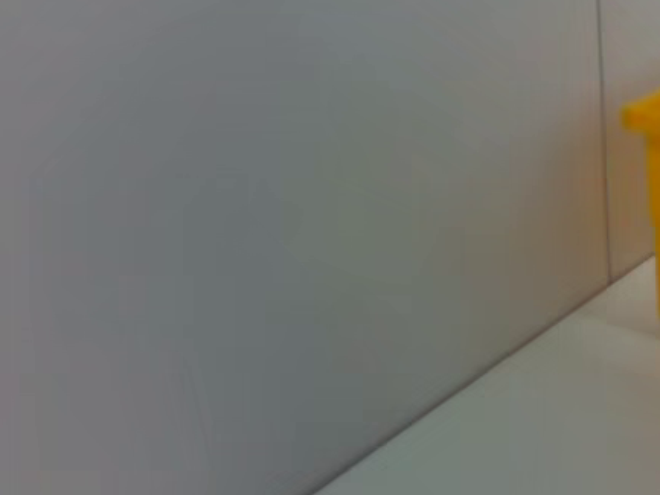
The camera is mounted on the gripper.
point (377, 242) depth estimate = 15.7 inches
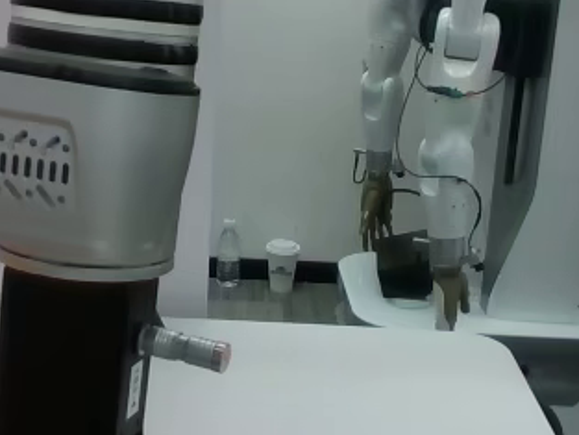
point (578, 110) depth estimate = 77.6 inches
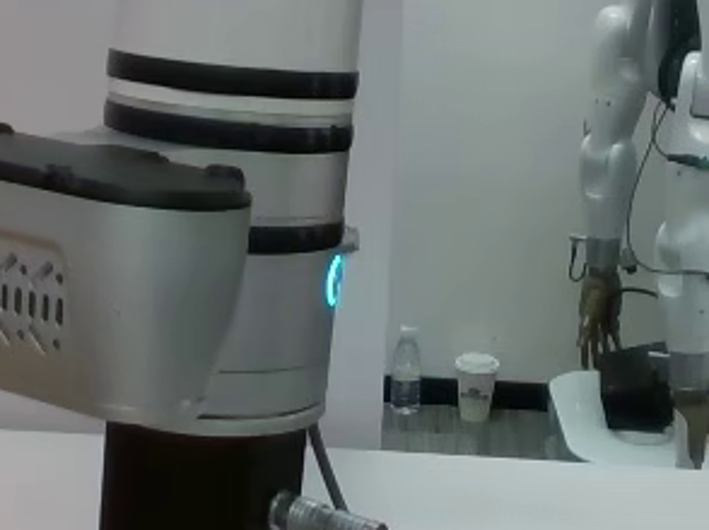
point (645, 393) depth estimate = 80.1 inches
